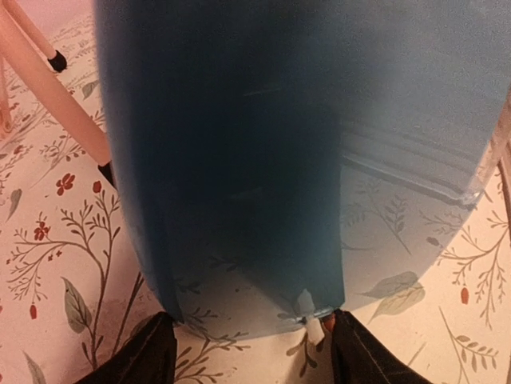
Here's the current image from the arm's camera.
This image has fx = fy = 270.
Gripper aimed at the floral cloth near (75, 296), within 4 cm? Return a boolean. false
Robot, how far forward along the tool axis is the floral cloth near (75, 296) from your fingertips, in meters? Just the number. 0.01
